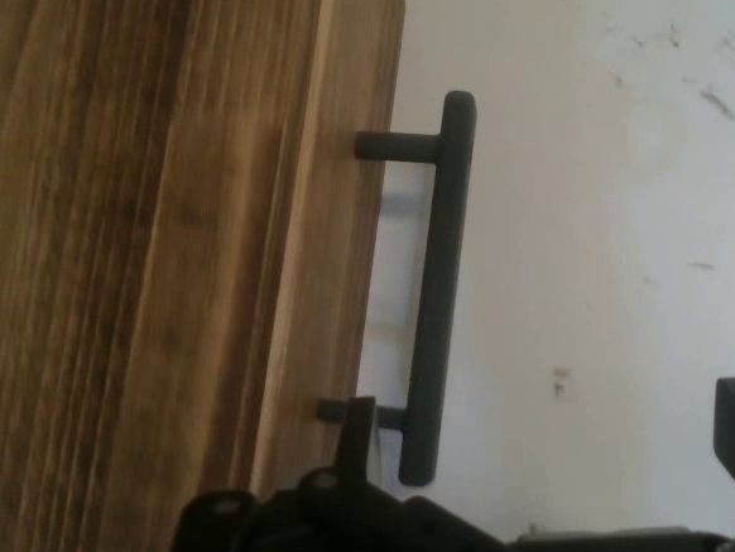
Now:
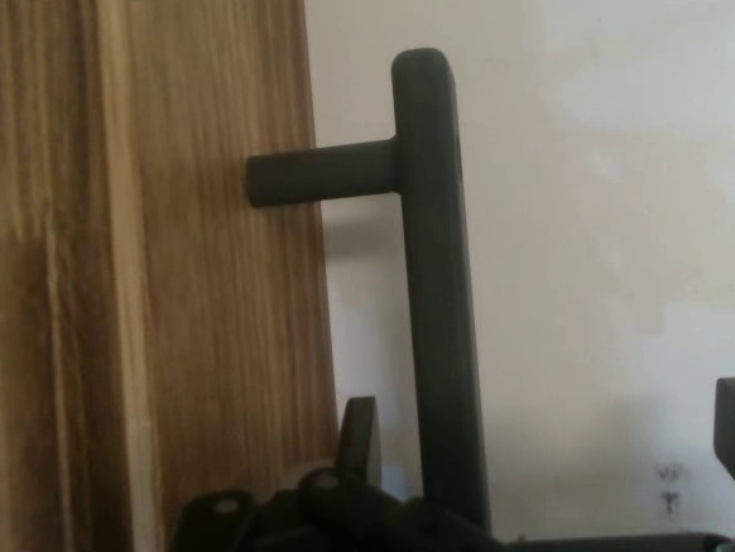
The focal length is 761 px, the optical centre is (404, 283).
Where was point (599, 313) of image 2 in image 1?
[537, 272]
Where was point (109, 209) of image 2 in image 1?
[305, 128]
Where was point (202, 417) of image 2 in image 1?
[317, 246]
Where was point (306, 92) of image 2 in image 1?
[389, 114]
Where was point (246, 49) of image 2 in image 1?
[367, 78]
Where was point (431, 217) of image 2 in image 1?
[450, 178]
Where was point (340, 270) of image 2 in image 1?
[386, 225]
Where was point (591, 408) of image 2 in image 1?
[522, 327]
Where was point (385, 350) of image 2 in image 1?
[405, 275]
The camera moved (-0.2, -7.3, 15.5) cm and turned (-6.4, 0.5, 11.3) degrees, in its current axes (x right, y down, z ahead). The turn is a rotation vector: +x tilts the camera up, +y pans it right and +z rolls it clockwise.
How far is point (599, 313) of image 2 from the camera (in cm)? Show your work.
Match in image 1: (537, 272)
Lens distortion: small
With the camera's turn undone = (537, 272) rotated by (6.4, -0.5, -11.3) degrees = (518, 162)
Disparity in y = 162 - 313 = -151 px
Pixels from centre = 162 - 283 = -121 px
Depth = (focal length * move down - pixels from centre * move ahead) / disparity = (761 * (-7.3) - (-121) * 15.5) / (-151) = (-5555.3 - (-1875.5)) / (-151) = -3679.8 / (-151) = 24.4 cm
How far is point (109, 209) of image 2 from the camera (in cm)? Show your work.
Match in image 1: (305, 128)
Lens distortion: small
With the camera's turn undone = (305, 128) rotated by (6.4, -0.5, -11.3) degrees = (258, 61)
Disparity in x = 258 - 109 = 149 px
Pixels from centre = 258 - 404 = -146 px
Depth = (focal length * move right - pixels from centre * move ahead) / disparity = (761 * (-0.2) - (-146) * 15.5) / 149 = (-152.2 - (-2263)) / 149 = 2110.8 / 149 = 14.2 cm
